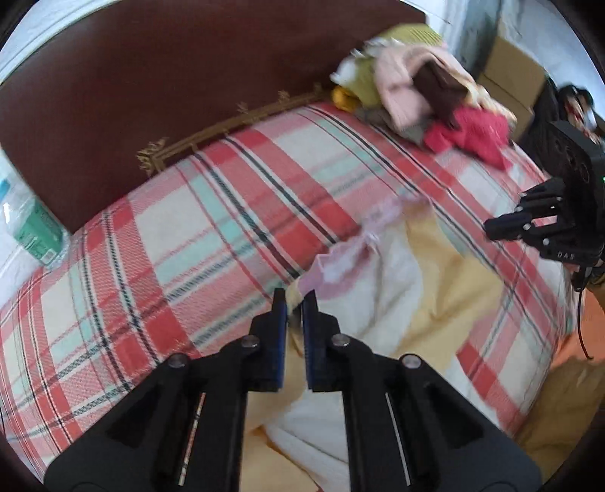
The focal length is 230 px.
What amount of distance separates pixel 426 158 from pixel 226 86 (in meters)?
0.30

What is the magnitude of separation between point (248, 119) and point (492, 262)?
0.40 meters

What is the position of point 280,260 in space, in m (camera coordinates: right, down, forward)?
(-0.013, 0.018, 0.216)

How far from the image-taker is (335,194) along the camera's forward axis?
25.6cm

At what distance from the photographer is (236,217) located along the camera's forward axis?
9.34 inches

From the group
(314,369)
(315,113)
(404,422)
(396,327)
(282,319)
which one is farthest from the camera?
(315,113)

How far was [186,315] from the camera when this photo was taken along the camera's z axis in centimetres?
18.7

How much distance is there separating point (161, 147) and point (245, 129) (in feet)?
0.41

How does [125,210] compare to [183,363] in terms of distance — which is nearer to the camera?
[183,363]

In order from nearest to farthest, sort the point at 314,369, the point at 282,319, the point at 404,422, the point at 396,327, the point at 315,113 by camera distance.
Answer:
the point at 404,422
the point at 314,369
the point at 282,319
the point at 396,327
the point at 315,113

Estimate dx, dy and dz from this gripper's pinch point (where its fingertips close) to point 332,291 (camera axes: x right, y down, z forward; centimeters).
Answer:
(3.0, 0.5, 5.1)

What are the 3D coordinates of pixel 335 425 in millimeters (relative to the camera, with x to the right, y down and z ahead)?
(31, 135, 130)

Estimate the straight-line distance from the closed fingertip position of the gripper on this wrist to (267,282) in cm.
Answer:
7.9

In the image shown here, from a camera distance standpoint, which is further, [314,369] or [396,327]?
[396,327]

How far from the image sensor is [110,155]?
0.21 m

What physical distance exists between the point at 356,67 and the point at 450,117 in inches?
6.78

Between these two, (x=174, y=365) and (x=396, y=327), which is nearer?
(x=174, y=365)

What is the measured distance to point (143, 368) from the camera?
159 mm

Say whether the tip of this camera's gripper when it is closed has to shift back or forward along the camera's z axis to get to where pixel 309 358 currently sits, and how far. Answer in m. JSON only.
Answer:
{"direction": "back", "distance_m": 0.056}

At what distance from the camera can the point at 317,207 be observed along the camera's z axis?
0.806 ft

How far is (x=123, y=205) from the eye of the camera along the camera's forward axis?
243mm

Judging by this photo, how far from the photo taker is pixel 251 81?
0.27 m

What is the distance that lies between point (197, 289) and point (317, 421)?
0.15m

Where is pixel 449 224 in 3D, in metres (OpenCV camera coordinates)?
(0.199, -0.021, 0.251)

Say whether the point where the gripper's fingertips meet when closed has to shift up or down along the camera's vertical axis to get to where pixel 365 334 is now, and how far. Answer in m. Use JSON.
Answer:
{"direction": "down", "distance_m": 0.037}

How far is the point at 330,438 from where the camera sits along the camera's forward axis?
4.87 inches
